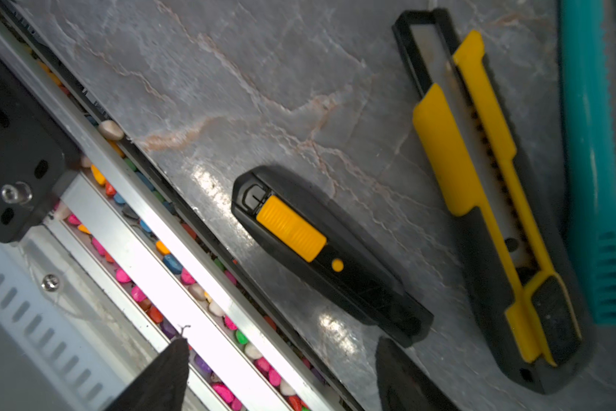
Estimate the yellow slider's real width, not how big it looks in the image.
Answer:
0.5 inches
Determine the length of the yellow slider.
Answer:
1.2 inches
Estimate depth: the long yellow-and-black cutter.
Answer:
4.0 inches
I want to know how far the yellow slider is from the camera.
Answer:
4.4 inches
